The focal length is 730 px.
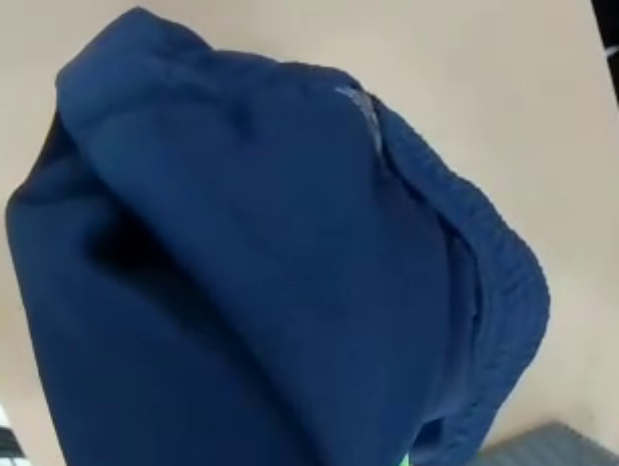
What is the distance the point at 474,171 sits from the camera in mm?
612

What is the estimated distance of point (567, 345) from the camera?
649 millimetres

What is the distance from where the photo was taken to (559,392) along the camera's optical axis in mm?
654

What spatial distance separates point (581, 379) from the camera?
25.85 inches

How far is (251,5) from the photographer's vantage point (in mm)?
565

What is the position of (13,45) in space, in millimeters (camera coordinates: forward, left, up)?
(539, 233, 150)

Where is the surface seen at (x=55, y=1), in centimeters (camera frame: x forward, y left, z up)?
(54.0, 20.0, 18.4)

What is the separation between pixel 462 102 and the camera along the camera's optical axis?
60.1 centimetres

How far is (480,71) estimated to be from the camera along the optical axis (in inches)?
23.63

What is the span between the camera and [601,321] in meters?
0.652

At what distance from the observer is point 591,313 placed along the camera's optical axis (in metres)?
0.649

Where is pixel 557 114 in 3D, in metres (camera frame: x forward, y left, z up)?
(0.617, -0.214, 0.107)

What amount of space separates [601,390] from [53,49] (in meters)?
0.577
